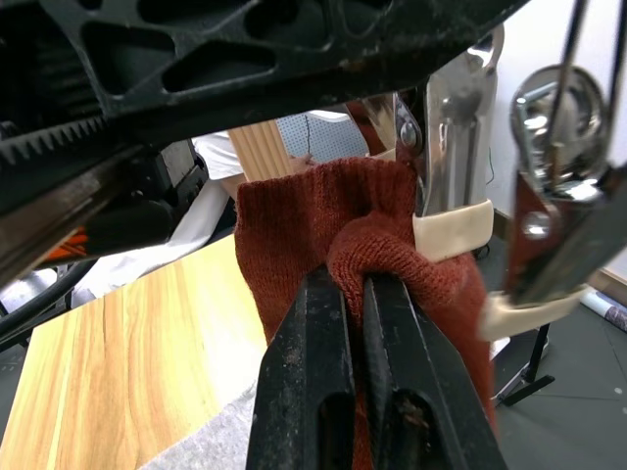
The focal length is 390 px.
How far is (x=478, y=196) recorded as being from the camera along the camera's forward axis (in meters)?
0.089

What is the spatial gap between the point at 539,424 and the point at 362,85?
0.997 m

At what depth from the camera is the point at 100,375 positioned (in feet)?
1.236

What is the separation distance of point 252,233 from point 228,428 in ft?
0.785

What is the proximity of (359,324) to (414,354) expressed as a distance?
16 millimetres

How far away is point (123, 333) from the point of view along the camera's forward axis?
0.419 meters

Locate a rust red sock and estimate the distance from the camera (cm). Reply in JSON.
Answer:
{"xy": [323, 225], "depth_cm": 9.9}

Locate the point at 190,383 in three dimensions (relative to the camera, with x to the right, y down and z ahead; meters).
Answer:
(-0.109, 0.134, 0.339)

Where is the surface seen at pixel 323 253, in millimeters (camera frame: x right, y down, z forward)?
(3, 5, 99)

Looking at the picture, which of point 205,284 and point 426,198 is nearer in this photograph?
point 426,198

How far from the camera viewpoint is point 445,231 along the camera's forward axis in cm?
8.5

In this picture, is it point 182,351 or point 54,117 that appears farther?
point 182,351

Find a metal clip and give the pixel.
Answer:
(447, 146)

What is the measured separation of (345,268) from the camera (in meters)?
0.081

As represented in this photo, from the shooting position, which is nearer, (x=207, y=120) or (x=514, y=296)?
(x=207, y=120)

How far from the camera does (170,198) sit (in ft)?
0.297

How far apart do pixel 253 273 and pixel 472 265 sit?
5.8cm

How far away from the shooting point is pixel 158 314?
429 millimetres

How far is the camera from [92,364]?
39.3 cm
